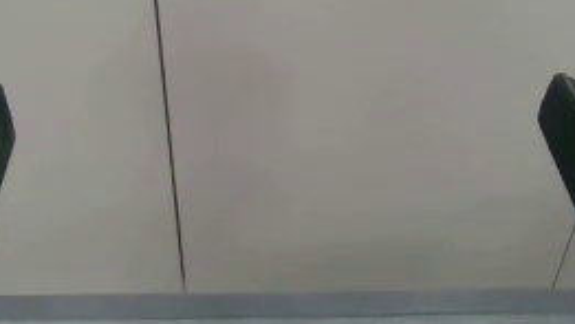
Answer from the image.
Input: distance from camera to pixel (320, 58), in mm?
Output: 594 mm
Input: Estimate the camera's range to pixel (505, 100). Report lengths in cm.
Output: 63.6 cm
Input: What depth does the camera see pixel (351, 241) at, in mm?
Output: 735 mm
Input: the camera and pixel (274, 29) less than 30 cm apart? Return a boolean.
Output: False
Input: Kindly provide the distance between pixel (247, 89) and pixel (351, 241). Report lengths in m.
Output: 0.214 m
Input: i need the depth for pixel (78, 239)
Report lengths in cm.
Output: 70.4 cm
